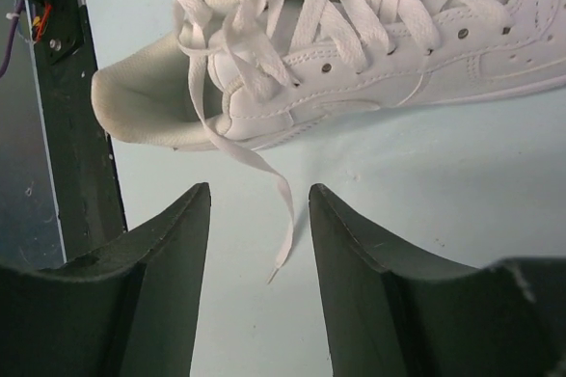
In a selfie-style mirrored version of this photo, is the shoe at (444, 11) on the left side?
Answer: yes
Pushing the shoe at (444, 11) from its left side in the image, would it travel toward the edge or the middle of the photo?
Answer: the edge
